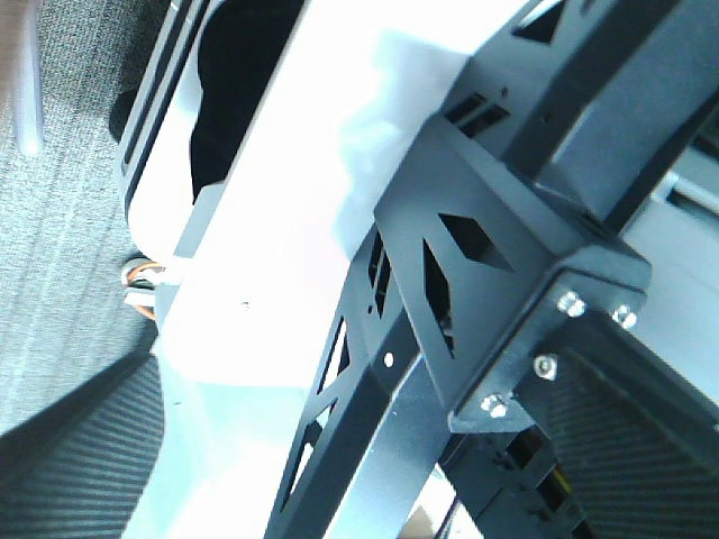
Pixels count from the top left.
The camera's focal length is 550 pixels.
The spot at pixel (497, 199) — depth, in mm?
248 mm.
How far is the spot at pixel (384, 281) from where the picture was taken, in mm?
363 mm.
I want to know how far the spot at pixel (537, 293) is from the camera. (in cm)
19.8 cm.
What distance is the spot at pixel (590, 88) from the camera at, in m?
0.250 m.
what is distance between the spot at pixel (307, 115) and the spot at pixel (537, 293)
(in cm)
21.5 cm.
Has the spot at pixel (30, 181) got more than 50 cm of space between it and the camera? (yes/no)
Yes.
